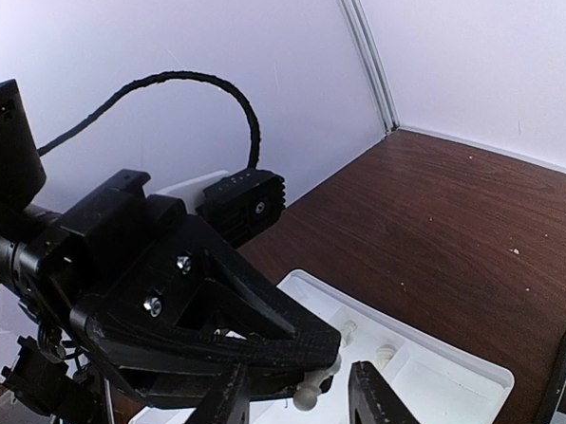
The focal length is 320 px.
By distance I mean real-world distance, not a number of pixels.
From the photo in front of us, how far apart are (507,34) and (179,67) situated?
19.82 inches

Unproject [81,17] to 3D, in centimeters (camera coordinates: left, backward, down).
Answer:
(30.5, -35.6, -28.8)

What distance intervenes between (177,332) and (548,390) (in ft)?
0.928

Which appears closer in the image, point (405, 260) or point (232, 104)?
point (405, 260)

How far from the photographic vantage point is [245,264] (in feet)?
0.402

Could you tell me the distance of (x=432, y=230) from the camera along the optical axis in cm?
38.6

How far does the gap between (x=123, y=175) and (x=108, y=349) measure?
0.070 meters

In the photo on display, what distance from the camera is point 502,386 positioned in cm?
17.9

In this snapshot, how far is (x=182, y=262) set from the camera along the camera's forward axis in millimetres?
113

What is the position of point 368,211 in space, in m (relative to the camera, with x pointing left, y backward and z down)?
(-0.129, -0.472, -0.001)

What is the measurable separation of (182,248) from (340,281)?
0.303 meters

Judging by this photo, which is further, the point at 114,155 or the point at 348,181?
the point at 348,181

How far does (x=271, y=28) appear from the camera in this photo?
50.8 cm

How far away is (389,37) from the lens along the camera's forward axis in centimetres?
53.6

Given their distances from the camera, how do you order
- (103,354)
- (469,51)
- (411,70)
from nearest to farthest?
(103,354)
(469,51)
(411,70)

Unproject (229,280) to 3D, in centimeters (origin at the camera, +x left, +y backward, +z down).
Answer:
(2.1, -12.2, 2.6)

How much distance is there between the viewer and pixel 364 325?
30.3 centimetres

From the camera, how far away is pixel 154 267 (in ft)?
0.356

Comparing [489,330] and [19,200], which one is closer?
[19,200]

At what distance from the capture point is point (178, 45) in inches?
17.59

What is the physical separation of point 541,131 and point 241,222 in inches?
18.73

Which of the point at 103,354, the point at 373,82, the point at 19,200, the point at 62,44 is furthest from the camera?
the point at 373,82

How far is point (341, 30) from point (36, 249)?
64.6 cm
